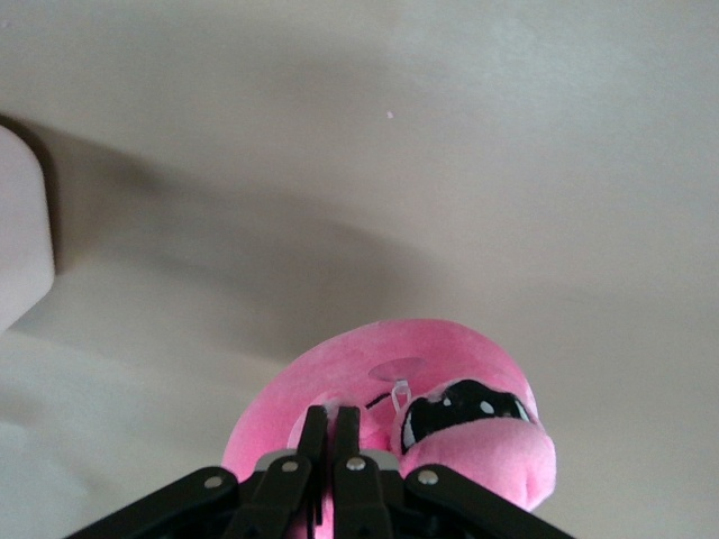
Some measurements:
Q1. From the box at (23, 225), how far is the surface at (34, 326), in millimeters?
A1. 188 millimeters

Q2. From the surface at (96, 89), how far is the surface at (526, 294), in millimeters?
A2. 446 millimeters

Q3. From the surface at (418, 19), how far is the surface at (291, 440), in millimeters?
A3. 326 millimeters

